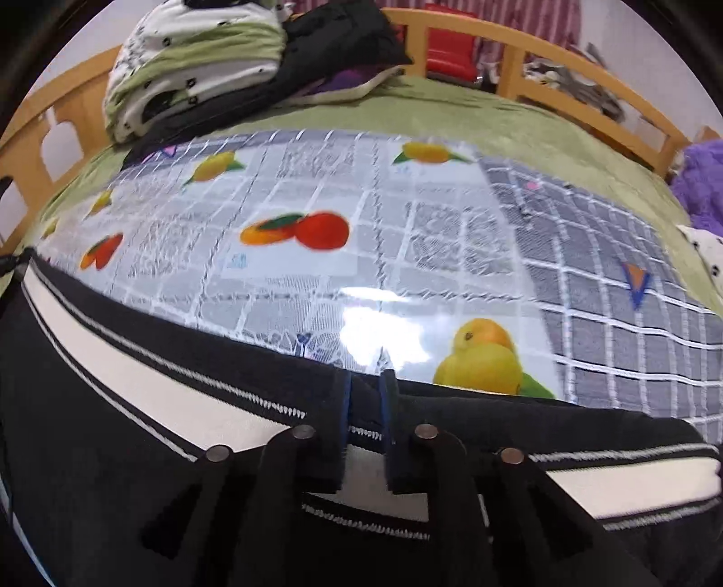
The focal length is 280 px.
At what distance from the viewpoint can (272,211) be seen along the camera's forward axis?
213 millimetres

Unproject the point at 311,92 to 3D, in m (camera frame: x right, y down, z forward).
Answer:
(-0.109, -0.421, 0.416)

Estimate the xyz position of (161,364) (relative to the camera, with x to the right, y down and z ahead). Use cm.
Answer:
(-12.8, 3.5, 13.6)

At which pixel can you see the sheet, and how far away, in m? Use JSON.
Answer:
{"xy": [316, 203], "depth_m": 0.218}

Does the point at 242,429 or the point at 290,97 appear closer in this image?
the point at 242,429

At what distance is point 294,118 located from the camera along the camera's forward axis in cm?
38.8

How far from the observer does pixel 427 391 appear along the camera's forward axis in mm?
131

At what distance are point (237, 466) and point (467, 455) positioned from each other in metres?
0.07

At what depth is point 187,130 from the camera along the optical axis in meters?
0.37

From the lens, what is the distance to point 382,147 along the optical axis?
26.6 cm

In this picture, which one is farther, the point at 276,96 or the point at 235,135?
the point at 276,96

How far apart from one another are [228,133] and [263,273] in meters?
0.37

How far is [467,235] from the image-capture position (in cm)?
19.8

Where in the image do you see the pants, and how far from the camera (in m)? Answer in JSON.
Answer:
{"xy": [136, 384], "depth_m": 0.126}

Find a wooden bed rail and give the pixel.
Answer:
[565,77]

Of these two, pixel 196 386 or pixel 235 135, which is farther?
pixel 235 135

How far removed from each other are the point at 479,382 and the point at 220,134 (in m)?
0.52

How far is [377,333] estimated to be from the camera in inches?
6.08

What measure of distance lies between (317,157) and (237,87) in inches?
12.79

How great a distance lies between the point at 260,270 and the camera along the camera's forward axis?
17.7 centimetres
